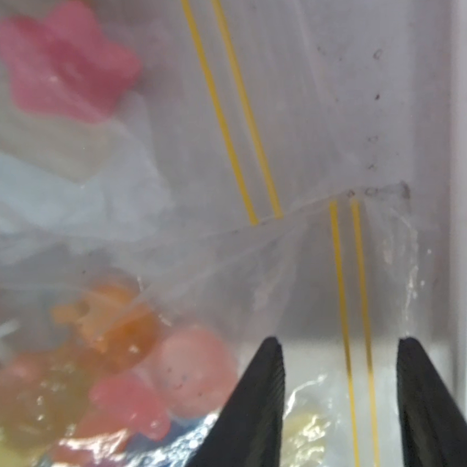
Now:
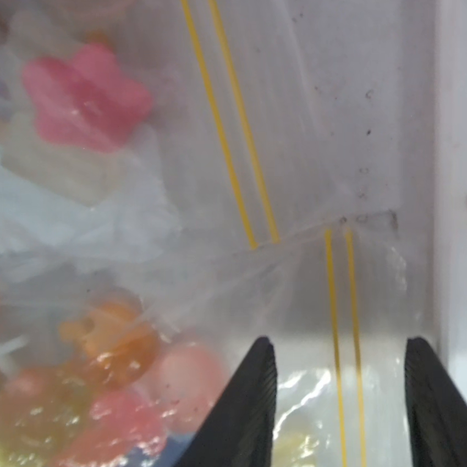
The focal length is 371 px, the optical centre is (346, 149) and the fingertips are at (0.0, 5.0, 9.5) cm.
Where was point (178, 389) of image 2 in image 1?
[180, 373]
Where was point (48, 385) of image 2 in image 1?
[45, 371]
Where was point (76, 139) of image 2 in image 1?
[57, 108]
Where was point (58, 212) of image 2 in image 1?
[46, 190]
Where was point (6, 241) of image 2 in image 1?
out of view
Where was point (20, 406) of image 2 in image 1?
[16, 393]
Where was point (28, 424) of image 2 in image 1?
[26, 410]
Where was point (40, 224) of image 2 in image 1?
[28, 203]
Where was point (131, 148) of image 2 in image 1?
[119, 118]
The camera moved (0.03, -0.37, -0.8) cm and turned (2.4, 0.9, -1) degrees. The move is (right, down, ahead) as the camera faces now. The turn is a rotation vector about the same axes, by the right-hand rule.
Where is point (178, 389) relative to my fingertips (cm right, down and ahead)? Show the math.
In image 1: (180, 373)
Lens distortion: small
With the camera's turn undone = (180, 373) rotated by (-2.4, -0.9, 1) degrees = (164, 393)
Parallax in x = 164 − 178 = -14 px
Pixels from centre = 164 − 346 = -182 px
Depth = (focal length × move right − pixels from centre × move ahead) / parallax = (371 × 0.03 − (-182) × (-0.8)) / (-14) = (11.13 − 145.6) / (-14) = -134.47 / (-14) = 9.6 cm
Right of the camera ≈ -4.4 cm
Down from the camera ≈ 5.9 cm
From the fingertips = (right, down, depth) − fingertips = (-4.4, 5.9, 9.6) − (0.0, 5.0, 9.5) = (-4.4, 0.9, 0.1) cm
Would the fingertips close on that exact spot? maybe
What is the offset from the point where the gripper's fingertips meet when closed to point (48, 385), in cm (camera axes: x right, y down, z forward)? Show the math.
In image 1: (45, 371)
Lens distortion: small
With the camera's turn undone = (45, 371) rotated by (-2.4, -0.9, 1) degrees = (23, 390)
Parallax in x = 23 − 48 = -25 px
Pixels from centre = 23 − 346 = -323 px
Depth = (focal length × move right − pixels from centre × move ahead) / parallax = (371 × 0.03 − (-323) × (-0.8)) / (-25) = (11.13 − 258.4) / (-25) = -247.27 / (-25) = 9.9 cm
Right of the camera ≈ -8.0 cm
Down from the camera ≈ 5.9 cm
From the fingertips = (right, down, depth) − fingertips = (-8.0, 5.9, 9.9) − (0.0, 5.0, 9.5) = (-8.0, 0.9, 0.4) cm
Would the fingertips close on that exact spot? no
